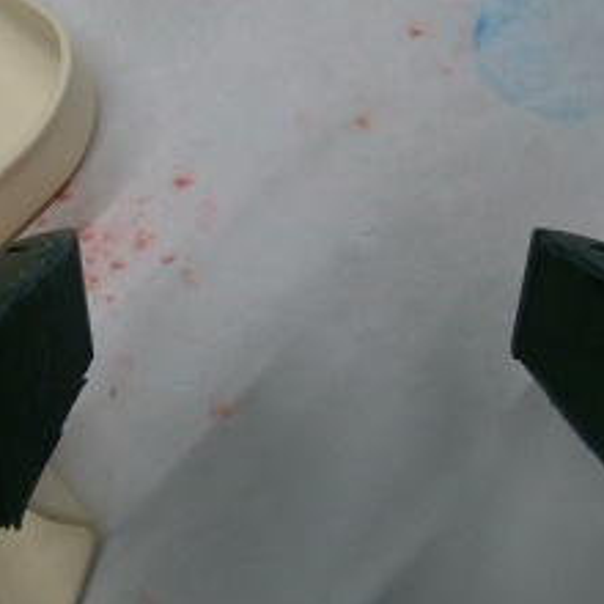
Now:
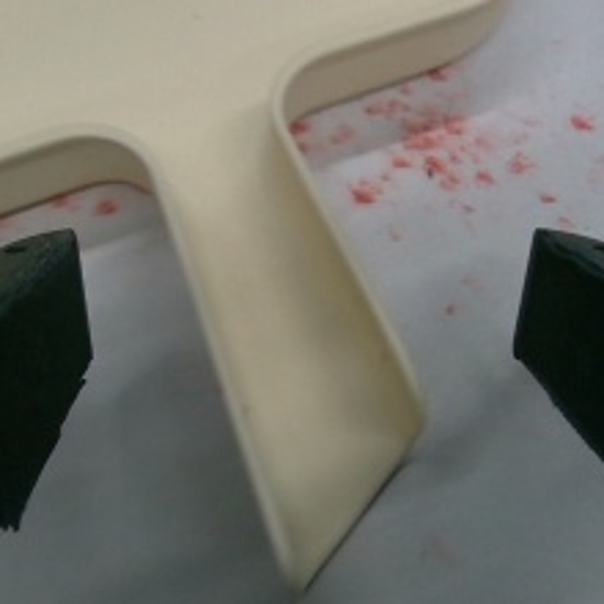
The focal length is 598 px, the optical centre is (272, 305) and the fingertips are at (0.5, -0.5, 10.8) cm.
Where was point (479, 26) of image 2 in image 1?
[73, 141]
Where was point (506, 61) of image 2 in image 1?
[114, 157]
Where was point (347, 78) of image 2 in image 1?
out of view
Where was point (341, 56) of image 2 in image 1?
out of view
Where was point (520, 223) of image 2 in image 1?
[149, 293]
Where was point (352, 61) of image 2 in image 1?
out of view
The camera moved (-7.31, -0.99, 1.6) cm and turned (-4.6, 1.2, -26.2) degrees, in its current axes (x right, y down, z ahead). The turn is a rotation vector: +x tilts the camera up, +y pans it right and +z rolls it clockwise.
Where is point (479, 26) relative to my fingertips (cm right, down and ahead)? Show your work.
Same point in image 1: (73, 141)
Lens distortion: small
Without the rotation = (73, 141) rotated by (4.6, -1.2, 26.2) degrees = (161, 11)
Parallax in x = 161 - 479 = -318 px
Pixels from centre = 161 - 272 = -111 px
Depth = (focal length × move right - pixels from centre × move ahead) / parallax = (598 × (-7.31) - (-111) × 1.6) / (-318) = (-4371.38 - (-177.6)) / (-318) = -4193.78 / (-318) = 13.2 cm
Right of the camera = (x - centre x) × depth / focal length = (479 - 272) × 13.2 / 598 = 4.6 cm
Down from the camera = (y - centre y) × depth / focal length = (26 - 305) × 13.2 / 598 = -6.2 cm
Offset = (right, down, depth) - fingertips = (4.6, -6.2, 13.2) - (0.5, -0.5, 10.8) = (4.1, -5.7, 2.4) cm
Between the fingers? no
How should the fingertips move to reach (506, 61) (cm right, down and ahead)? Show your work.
Same point in image 1: (114, 157)
Lens distortion: small
Without the rotation = (114, 157) rotated by (4.6, -1.2, 26.2) degrees = (192, 46)
Parallax in x = 192 - 506 = -314 px
Pixels from centre = 192 - 272 = -80 px
Depth = (focal length × move right - pixels from centre × move ahead) / parallax = (598 × (-7.31) - (-80) × 1.6) / (-314) = (-4371.38 - (-128)) / (-314) = -4243.38 / (-314) = 13.5 cm
Right of the camera = (x - centre x) × depth / focal length = (506 - 272) × 13.5 / 598 = 5.3 cm
Down from the camera = (y - centre y) × depth / focal length = (61 - 305) × 13.5 / 598 = -5.5 cm
Offset = (right, down, depth) - fingertips = (5.3, -5.5, 13.5) - (0.5, -0.5, 10.8) = (4.8, -5.0, 2.7) cm
Between the fingers? no
